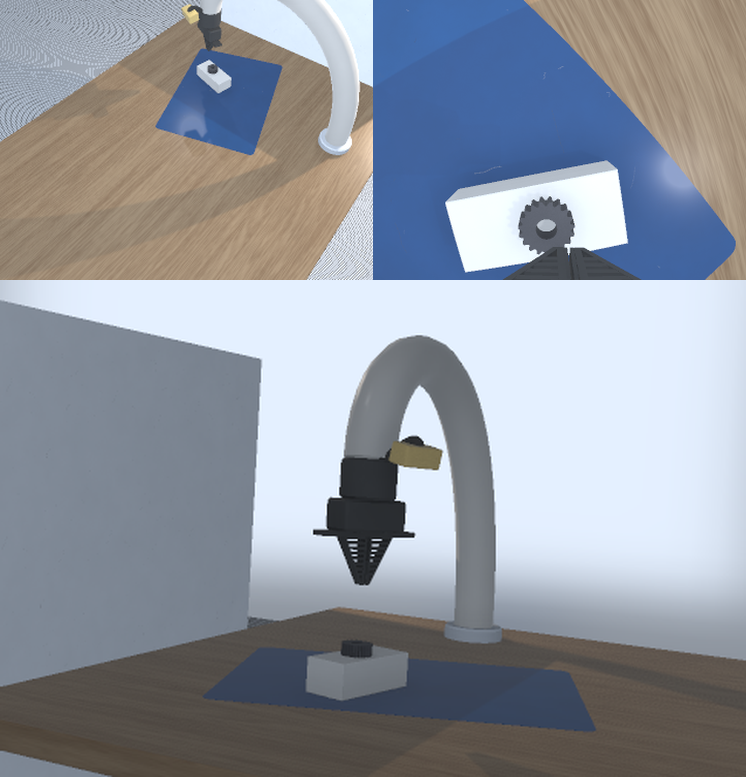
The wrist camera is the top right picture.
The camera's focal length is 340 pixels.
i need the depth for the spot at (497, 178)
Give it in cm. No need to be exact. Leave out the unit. 26
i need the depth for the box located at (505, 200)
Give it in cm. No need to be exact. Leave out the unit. 22
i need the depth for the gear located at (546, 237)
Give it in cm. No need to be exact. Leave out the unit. 22
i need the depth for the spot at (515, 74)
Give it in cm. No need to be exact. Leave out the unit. 26
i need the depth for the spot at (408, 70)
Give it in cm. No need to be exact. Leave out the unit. 25
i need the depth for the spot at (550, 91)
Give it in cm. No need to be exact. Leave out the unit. 26
